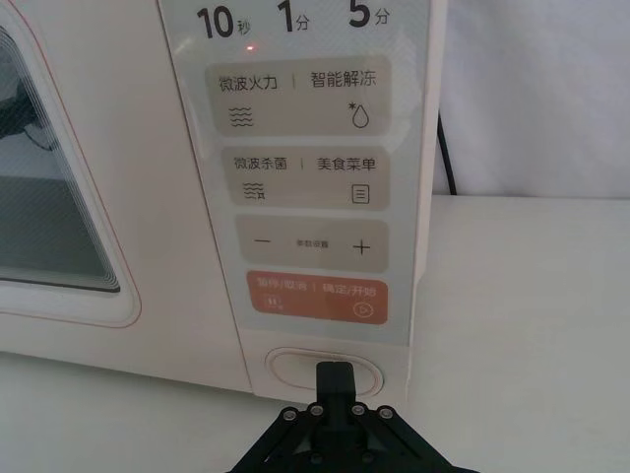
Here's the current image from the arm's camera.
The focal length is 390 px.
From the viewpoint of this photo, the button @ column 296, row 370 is 18.3cm away.
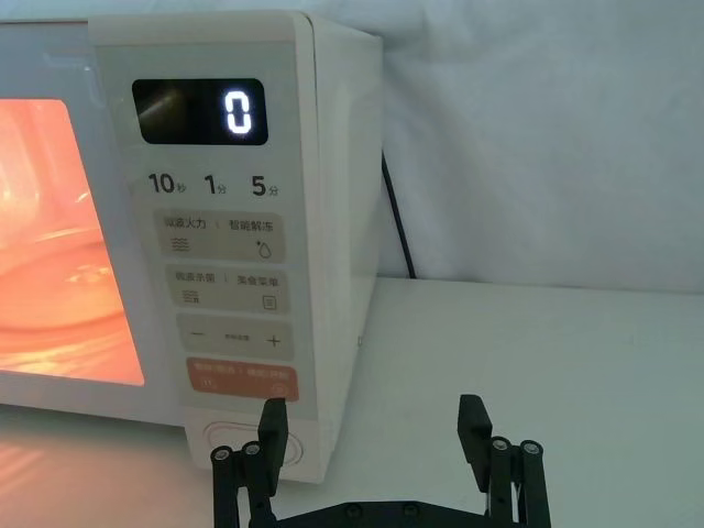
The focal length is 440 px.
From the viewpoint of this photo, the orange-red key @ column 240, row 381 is 21.7cm away.
